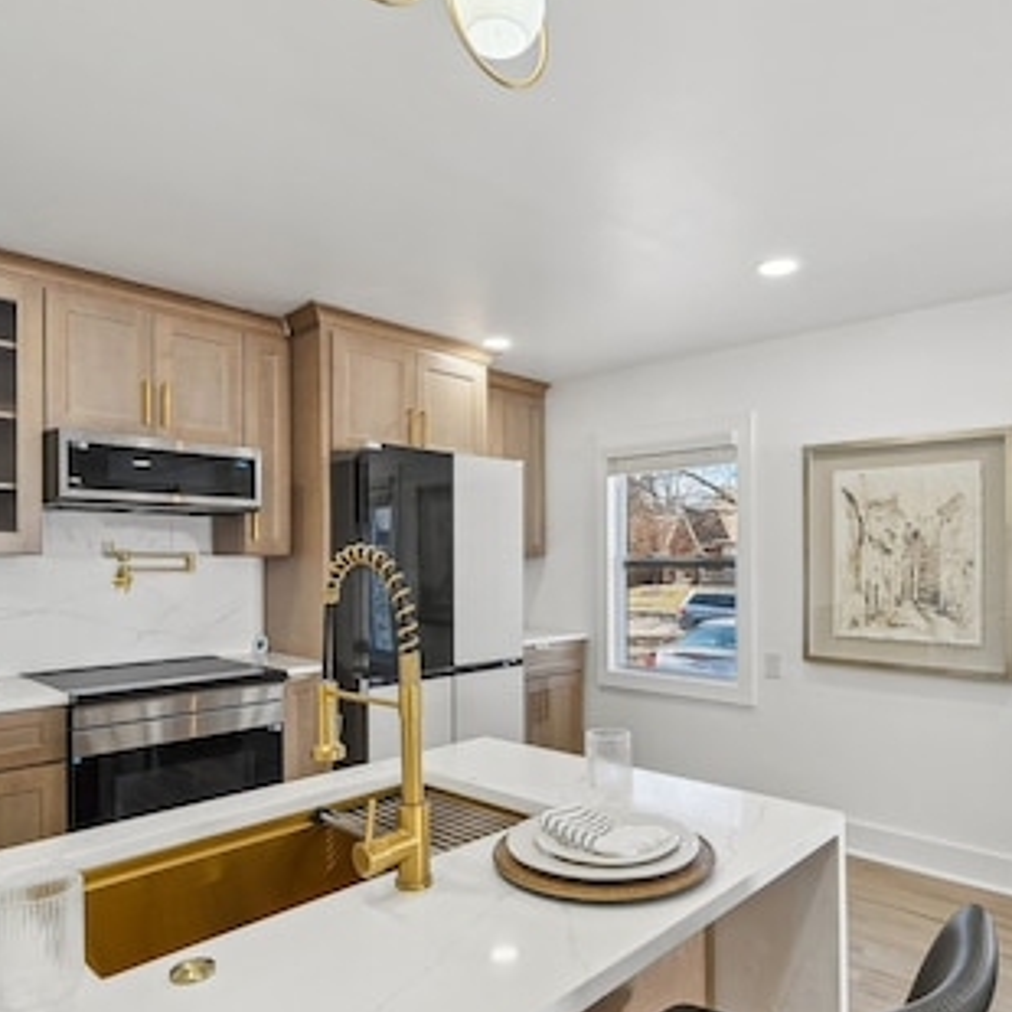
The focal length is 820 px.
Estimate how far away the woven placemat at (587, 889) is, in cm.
116.4
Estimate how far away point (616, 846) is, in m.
1.212
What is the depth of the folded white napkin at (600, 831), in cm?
128.8
